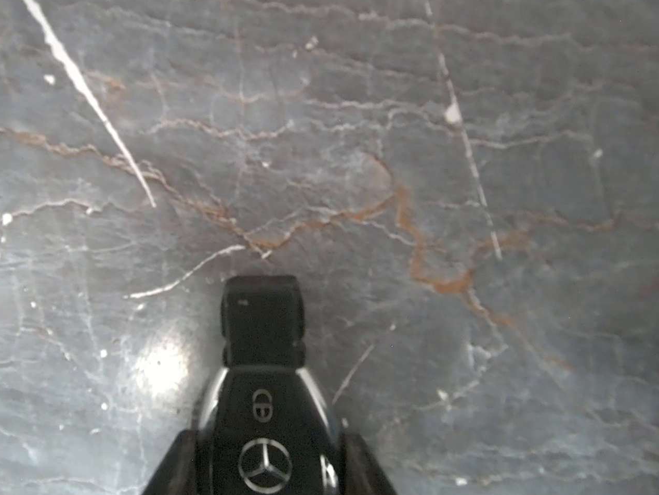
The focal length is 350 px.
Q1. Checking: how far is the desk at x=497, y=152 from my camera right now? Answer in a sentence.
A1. Its depth is about 92 millimeters.

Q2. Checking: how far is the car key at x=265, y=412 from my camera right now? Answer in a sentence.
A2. Its depth is about 79 millimeters.

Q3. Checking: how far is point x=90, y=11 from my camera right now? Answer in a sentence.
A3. Its depth is about 74 millimeters.

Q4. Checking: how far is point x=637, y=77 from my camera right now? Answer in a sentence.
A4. Its depth is about 93 millimeters.

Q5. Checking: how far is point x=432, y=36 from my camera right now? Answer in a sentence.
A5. Its depth is about 86 millimeters.

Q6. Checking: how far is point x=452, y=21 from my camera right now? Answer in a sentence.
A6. Its depth is about 86 millimeters.

